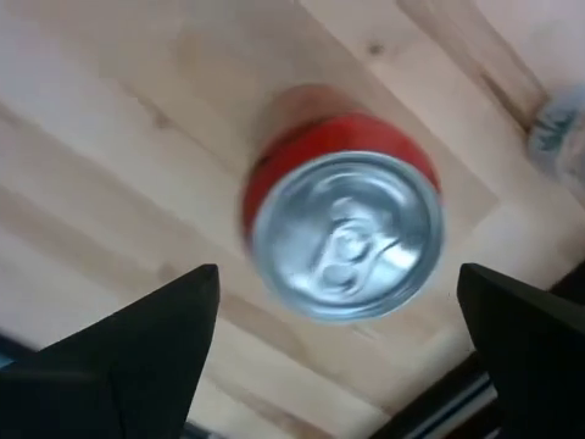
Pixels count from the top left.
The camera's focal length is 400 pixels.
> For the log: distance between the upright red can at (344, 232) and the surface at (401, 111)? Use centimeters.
approx. 13 centimeters
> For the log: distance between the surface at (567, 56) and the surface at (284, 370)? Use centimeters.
approx. 27 centimeters
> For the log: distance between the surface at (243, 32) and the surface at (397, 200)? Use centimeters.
approx. 14 centimeters
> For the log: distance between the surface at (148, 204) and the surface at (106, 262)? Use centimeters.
approx. 5 centimeters
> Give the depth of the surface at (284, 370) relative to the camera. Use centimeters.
approx. 29 centimeters
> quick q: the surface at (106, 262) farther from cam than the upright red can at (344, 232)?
yes
